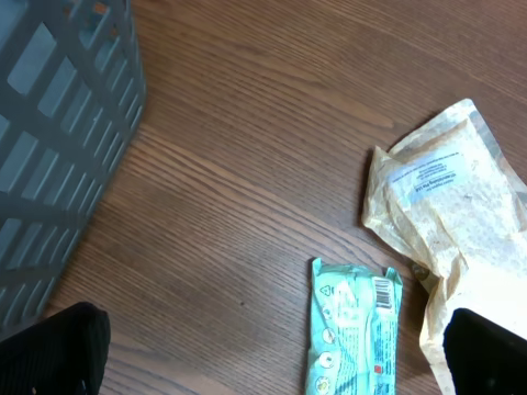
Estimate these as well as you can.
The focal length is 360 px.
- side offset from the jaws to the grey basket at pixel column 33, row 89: 95 mm left
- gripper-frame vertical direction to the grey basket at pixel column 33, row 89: up
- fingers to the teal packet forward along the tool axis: 156 mm
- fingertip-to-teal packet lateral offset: 69 mm right
